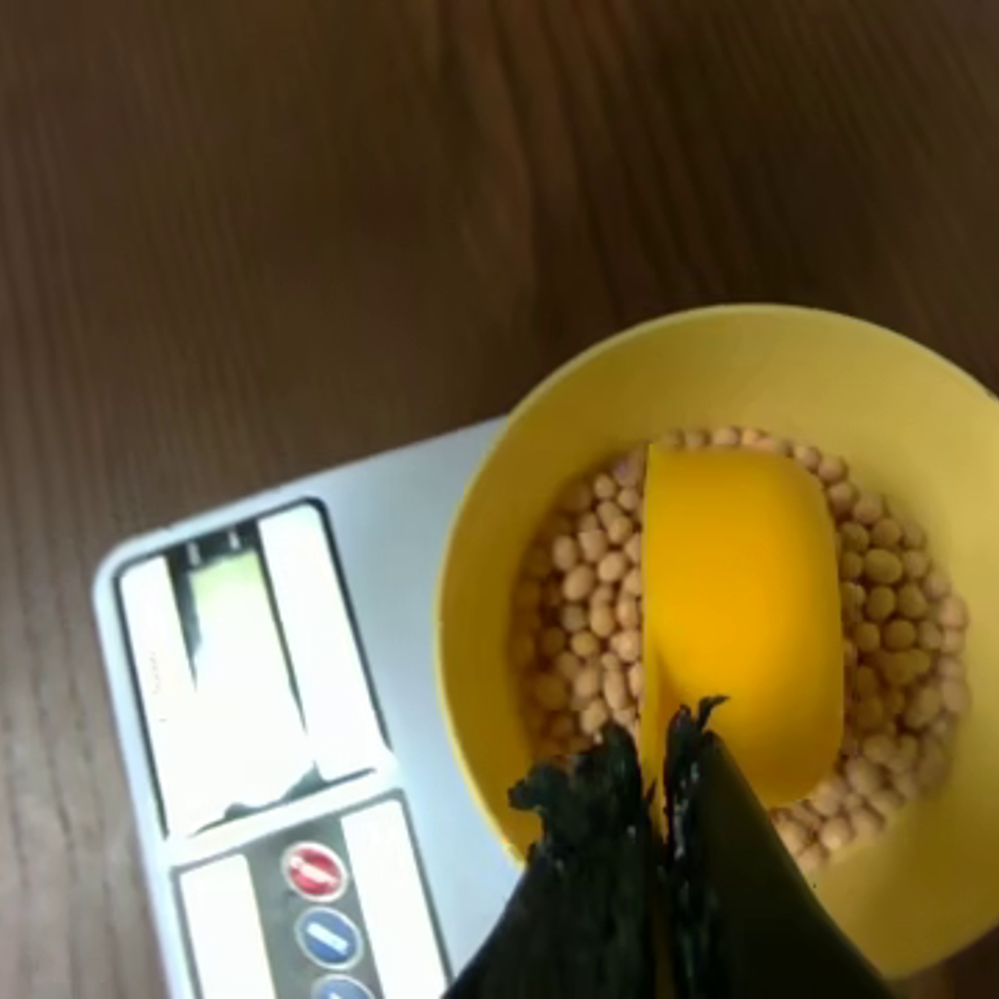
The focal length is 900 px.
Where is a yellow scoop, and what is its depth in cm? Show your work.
Pixel: (736, 525)
Edges: (645, 627), (839, 627)
Size in pixels = 839 − 645 = 194 px
Actual size ≈ 3.0 cm
Depth = focal length × actual size ÷ size in pixels = 900 × 3.0 ÷ 194 = 13.9 cm
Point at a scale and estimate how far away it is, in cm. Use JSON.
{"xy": [331, 872], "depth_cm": 20.0}
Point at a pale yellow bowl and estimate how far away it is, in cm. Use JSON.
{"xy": [797, 373], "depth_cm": 18.4}
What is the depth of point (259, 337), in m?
0.256
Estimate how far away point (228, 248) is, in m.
0.263
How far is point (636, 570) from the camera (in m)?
0.188
